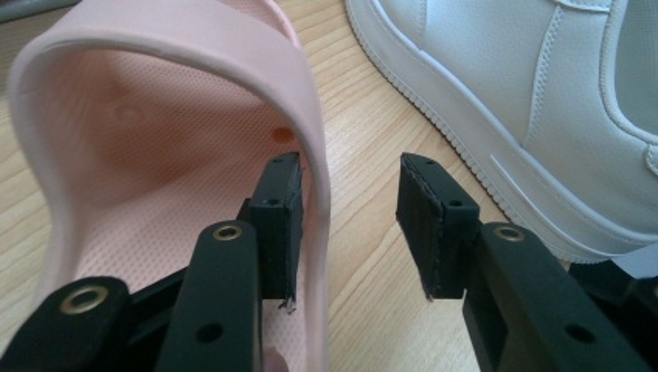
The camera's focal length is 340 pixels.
Camera-to-point at (78, 262) range? A rough figure will do. Write numbers in words.
Answer:
Eleven centimetres.
Compute the norm of the vector from the point at (419, 324) to the point at (529, 25). A rough figure will do. Write numbers in words.
Answer:
Fifteen centimetres.
I want the one farther from the camera, the point at (72, 45) or the point at (410, 341).
Answer:
The point at (410, 341).
Given the point at (419, 324) and the point at (443, 203), return the one closer to the camera.
Answer:
The point at (443, 203).
From the camera, how far is the point at (529, 25)? A rough figure will do. Write numbers in words.
Answer:
Sixteen centimetres.
Say whether the point at (370, 152) is located less than 10 centimetres from the camera that shot this.
Answer:
No.
How far is the point at (370, 152) away from the point at (410, 341)? A rough figure will do. Write numbers in words.
Answer:
Ten centimetres.
